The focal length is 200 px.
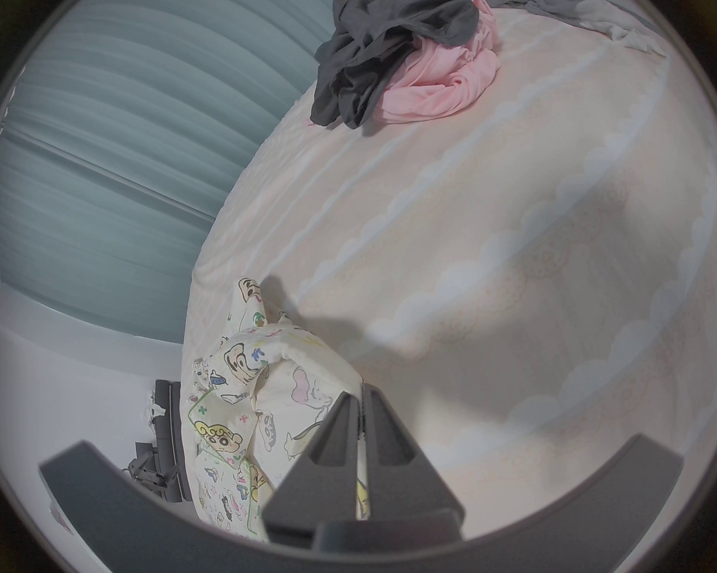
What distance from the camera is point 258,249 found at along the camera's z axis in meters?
0.302

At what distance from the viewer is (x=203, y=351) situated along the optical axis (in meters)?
0.424

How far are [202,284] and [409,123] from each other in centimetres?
82.9

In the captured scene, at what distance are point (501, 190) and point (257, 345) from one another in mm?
171

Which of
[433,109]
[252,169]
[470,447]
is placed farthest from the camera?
[252,169]

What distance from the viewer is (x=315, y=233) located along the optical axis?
0.201 meters

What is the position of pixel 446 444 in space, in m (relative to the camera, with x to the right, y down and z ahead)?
(0.045, 0.080, 0.080)

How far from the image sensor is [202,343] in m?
0.441

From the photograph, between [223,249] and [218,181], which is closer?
[223,249]

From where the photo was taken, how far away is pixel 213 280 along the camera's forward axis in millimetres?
505

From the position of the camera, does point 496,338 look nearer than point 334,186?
Yes

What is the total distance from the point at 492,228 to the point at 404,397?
0.104 m

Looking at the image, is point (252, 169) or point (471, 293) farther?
point (252, 169)

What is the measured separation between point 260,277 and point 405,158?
23.6 centimetres

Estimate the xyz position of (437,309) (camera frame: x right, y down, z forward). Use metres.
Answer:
(0.043, 0.013, 0.104)

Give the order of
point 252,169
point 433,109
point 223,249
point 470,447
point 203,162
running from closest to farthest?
point 470,447 < point 433,109 < point 223,249 < point 252,169 < point 203,162

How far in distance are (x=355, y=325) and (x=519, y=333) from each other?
98 millimetres

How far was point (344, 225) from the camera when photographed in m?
0.174

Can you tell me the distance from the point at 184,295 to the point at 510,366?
210.5cm

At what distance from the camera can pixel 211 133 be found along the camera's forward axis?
0.781 m

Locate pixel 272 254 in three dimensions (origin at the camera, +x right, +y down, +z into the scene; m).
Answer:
(-0.119, -0.044, 0.260)

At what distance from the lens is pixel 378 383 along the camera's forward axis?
0.377 feet

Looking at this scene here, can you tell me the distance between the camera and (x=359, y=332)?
0.133 meters
